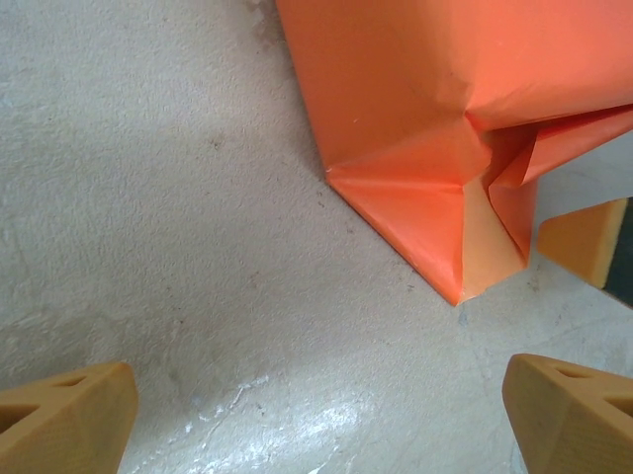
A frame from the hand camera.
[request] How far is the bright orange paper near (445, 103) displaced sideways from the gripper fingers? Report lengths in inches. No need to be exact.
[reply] 1in right
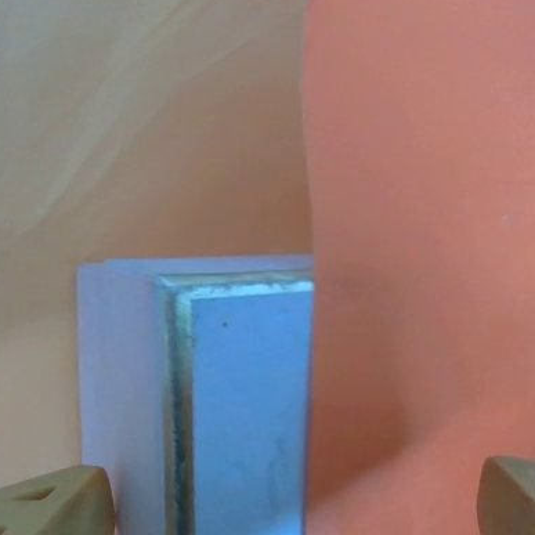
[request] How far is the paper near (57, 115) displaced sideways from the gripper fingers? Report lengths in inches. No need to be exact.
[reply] 2in left
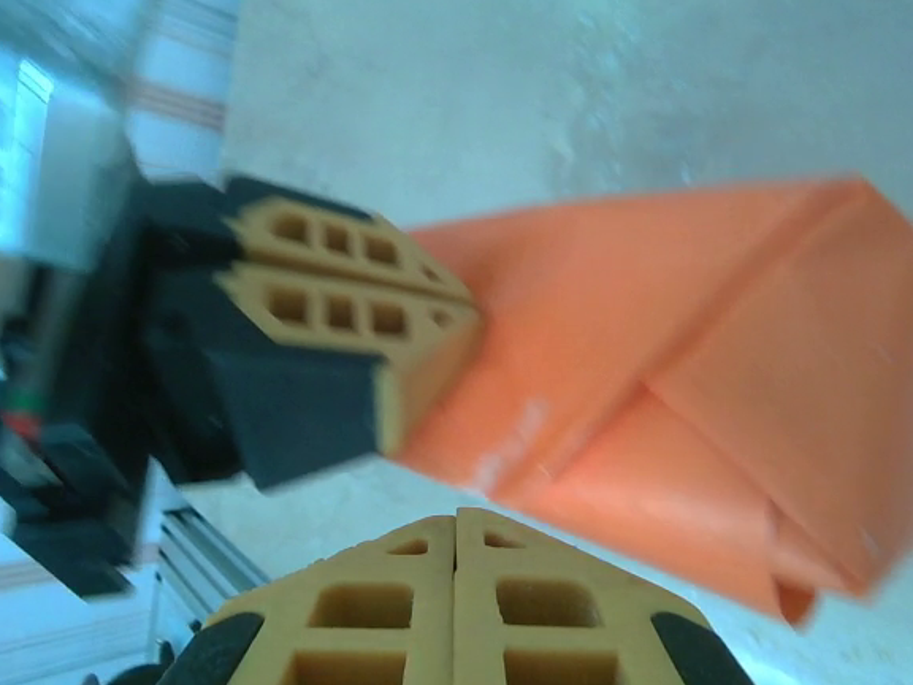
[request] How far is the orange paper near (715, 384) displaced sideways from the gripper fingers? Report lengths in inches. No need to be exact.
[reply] 2in right
